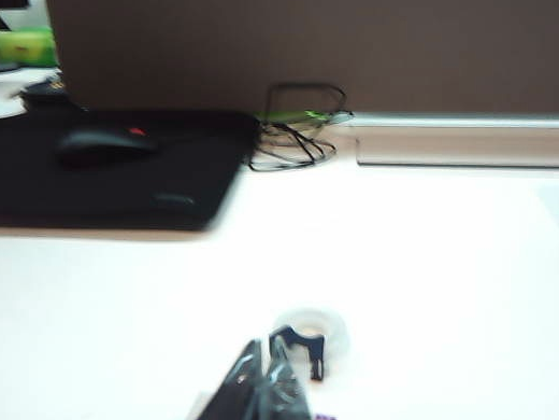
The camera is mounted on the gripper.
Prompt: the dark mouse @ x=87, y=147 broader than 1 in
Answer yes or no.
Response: yes

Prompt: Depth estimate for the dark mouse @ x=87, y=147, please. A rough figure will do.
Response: The dark mouse @ x=87, y=147 lies at roughly 52 cm from the camera.

